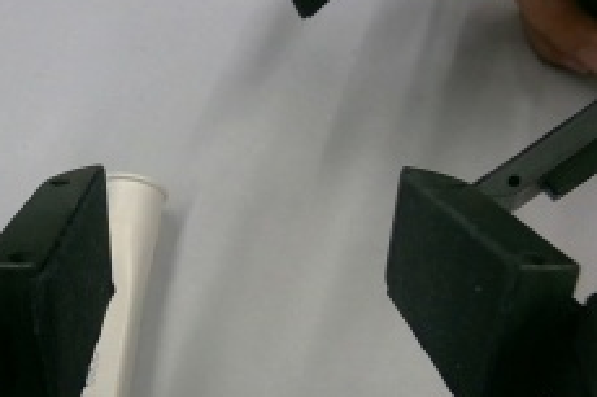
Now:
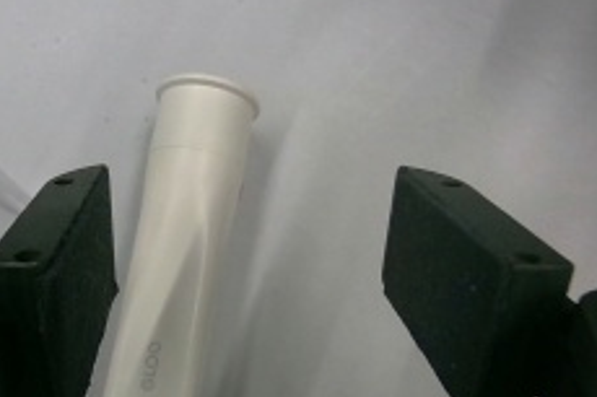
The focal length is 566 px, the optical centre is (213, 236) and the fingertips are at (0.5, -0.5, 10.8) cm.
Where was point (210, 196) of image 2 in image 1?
[133, 255]
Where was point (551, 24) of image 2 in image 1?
[366, 134]
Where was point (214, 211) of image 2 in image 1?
[136, 266]
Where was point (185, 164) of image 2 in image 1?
[116, 232]
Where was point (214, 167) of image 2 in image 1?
[135, 235]
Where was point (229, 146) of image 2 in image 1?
[146, 221]
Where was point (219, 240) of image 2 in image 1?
[139, 286]
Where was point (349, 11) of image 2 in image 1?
[231, 125]
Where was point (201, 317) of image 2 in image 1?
[128, 335]
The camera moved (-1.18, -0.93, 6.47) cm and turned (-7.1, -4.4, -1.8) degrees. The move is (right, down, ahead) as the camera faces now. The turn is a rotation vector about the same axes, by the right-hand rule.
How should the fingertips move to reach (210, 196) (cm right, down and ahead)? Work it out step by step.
In image 1: (133, 255)
Lens distortion: small
Without the rotation = (133, 255) rotated by (7.1, 4.4, 1.8) degrees = (177, 183)
Disparity in x = 177 - 210 = -33 px
Pixels from centre = 177 - 213 = -36 px
Depth = (focal length * move right - pixels from centre * move ahead) / disparity = (566 * (-1.18) - (-36) * 6.47) / (-33) = (-667.88 - (-232.92)) / (-33) = -434.96 / (-33) = 13.2 cm
Right of the camera = (x - centre x) * depth / focal length = (210 - 213) * 13.2 / 566 = -0.1 cm
Down from the camera = (y - centre y) * depth / focal length = (196 - 236) * 13.2 / 566 = -0.9 cm
From the fingertips = (right, down, depth) - fingertips = (-0.1, -0.9, 13.2) - (0.5, -0.5, 10.8) = (-0.6, -0.4, 2.4) cm
Between the fingers? no
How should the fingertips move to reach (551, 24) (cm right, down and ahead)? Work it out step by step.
In image 1: (366, 134)
Lens distortion: small
Without the rotation = (366, 134) rotated by (7.1, 4.4, 1.8) degrees = (424, 62)
Disparity in x = 424 - 551 = -127 px
Pixels from centre = 424 - 213 = 211 px
Depth = (focal length * move right - pixels from centre * move ahead) / disparity = (566 * (-1.18) - 211 * 6.47) / (-127) = (-667.88 - 1365.17) / (-127) = -2033.05 / (-127) = 16.0 cm
Right of the camera = (x - centre x) * depth / focal length = (551 - 213) * 16.0 / 566 = 9.6 cm
Down from the camera = (y - centre y) * depth / focal length = (24 - 236) * 16.0 / 566 = -6.0 cm
From the fingertips = (right, down, depth) - fingertips = (9.6, -6.0, 16.0) - (0.5, -0.5, 10.8) = (9.1, -5.5, 5.2) cm
Between the fingers? no
